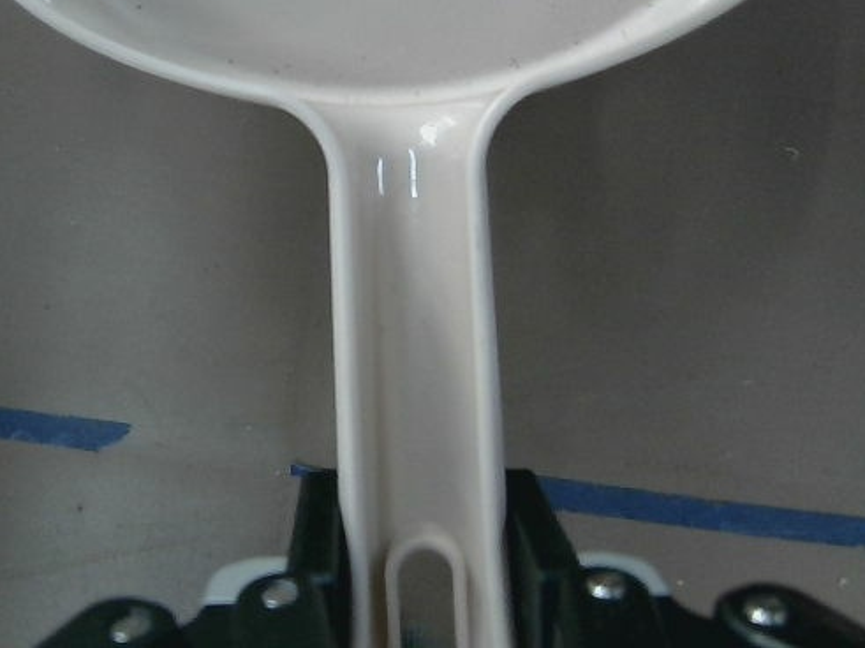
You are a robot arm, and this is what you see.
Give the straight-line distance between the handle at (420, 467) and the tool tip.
approx 0.017 m
